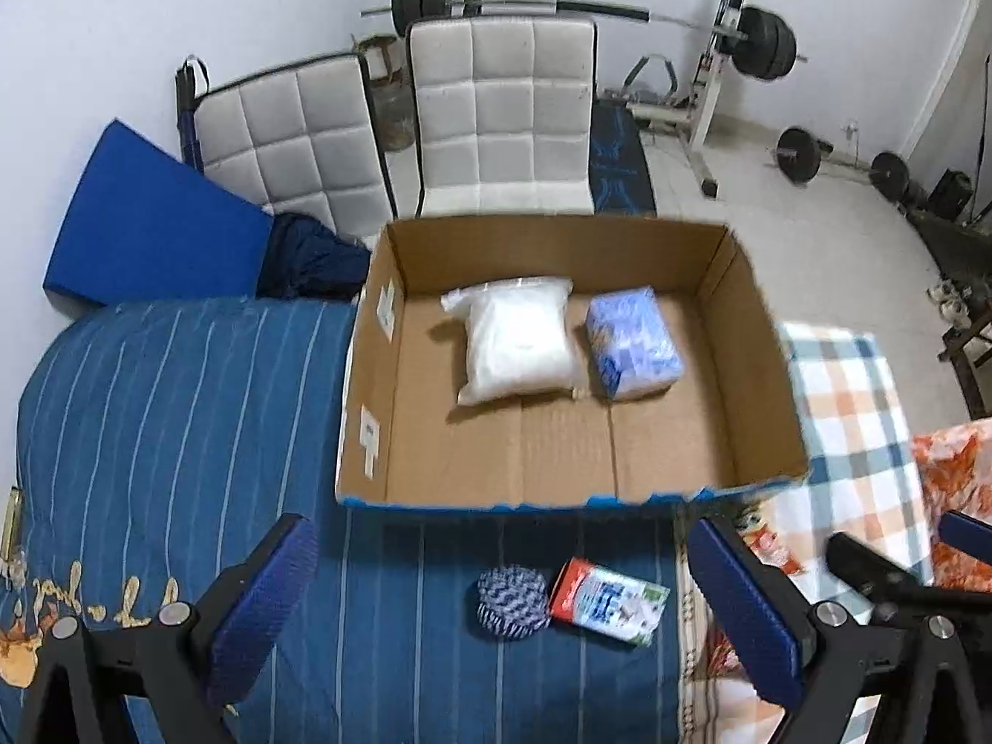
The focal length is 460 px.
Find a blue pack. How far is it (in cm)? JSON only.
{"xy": [635, 344], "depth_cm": 42.8}
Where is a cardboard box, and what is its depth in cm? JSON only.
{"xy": [757, 340], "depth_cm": 36.7}
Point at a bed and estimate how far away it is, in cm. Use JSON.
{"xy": [163, 414], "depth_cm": 47.9}
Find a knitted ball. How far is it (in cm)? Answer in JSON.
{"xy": [510, 601], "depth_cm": 34.7}
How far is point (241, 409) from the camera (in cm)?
49.0
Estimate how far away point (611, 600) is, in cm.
34.4
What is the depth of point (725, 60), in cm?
143.7
